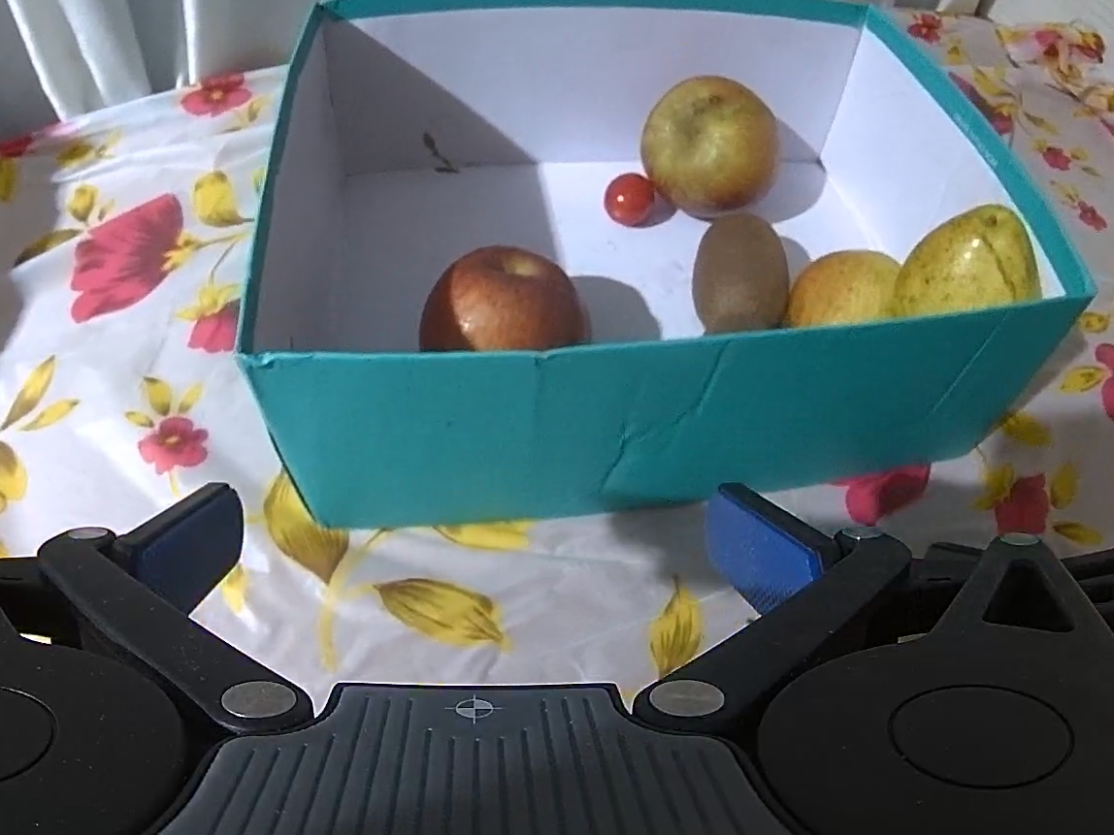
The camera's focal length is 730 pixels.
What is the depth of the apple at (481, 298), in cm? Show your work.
True span ≈ 5.7 cm
Edges: (427, 298), (578, 298)
Span in the image = 578 - 427 = 151 px
Depth = focal length · true span / span in the image = 730 · 5.7 / 151 = 27.6 cm
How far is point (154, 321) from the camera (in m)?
0.326
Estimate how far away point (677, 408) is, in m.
0.202
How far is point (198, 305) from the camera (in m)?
0.331
